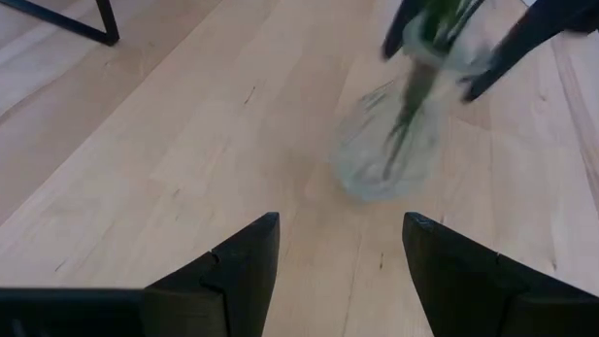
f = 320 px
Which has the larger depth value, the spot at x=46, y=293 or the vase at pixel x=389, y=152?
the vase at pixel x=389, y=152
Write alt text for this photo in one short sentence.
A blurry clear vase with green stems between dark gripper fingers above a pale wooden surface.
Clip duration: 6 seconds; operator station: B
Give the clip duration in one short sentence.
The clip duration is 6 seconds.
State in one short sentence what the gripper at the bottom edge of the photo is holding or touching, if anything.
The gripper at the bottom edge is open and isn't holding anything.
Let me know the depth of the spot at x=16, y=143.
approximately 7.5 inches
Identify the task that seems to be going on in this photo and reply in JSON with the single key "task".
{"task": "moving or placing a clear vase with green stems over a wooden surface"}
